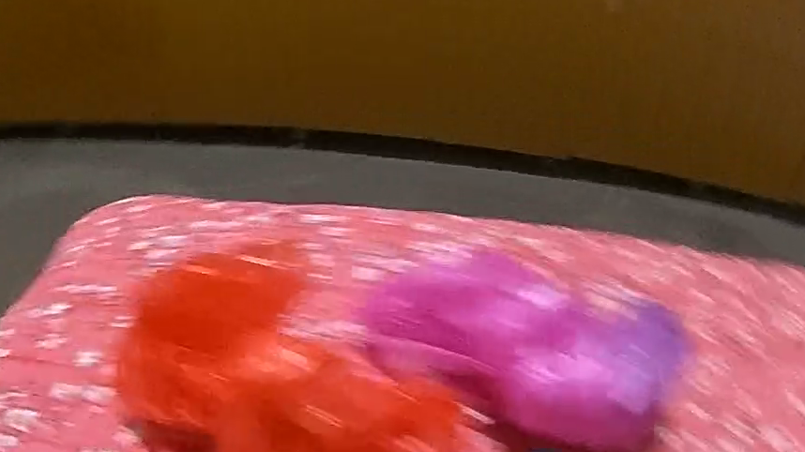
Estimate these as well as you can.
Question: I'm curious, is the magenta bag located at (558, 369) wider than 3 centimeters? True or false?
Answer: True

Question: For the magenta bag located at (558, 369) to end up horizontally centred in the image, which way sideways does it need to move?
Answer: Left

